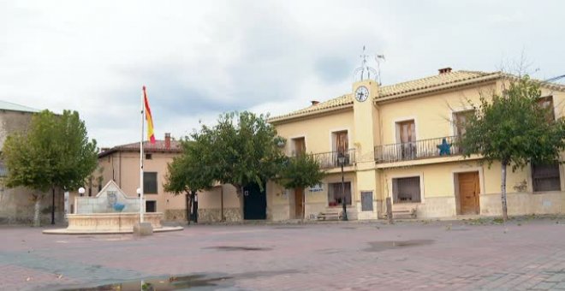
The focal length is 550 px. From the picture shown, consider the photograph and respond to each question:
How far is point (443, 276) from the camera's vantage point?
7.46 metres

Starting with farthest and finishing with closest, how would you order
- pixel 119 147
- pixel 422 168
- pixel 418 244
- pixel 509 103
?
pixel 119 147, pixel 422 168, pixel 509 103, pixel 418 244

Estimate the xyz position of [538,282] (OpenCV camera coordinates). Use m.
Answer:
(3.04, 1.63, 6.58)

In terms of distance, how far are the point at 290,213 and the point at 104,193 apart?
12.0 meters

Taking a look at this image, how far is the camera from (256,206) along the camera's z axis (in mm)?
35938

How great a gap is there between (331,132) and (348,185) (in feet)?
10.6

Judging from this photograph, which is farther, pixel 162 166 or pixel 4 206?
pixel 162 166

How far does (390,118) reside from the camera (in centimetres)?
2978

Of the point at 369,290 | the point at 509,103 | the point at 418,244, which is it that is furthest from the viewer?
the point at 509,103

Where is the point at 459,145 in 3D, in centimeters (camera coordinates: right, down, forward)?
(803, -2, 2519)

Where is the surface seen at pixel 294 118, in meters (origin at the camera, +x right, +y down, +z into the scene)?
(0.71, -1.65, 33.91)

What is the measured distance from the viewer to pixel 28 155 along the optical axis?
105ft

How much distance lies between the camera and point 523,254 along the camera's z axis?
9.40 metres

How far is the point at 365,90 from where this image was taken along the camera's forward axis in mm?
29984

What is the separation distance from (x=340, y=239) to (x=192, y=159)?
18.3 meters

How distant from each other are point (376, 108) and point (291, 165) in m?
5.59

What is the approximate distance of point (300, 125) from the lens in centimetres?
3381

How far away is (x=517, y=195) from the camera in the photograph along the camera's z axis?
24.9 meters

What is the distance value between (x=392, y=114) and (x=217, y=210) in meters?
15.0

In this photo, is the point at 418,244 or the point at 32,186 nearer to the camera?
the point at 418,244

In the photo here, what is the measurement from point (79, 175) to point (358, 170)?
17.0 meters

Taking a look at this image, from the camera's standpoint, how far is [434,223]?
22.5 m

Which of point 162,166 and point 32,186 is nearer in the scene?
point 32,186
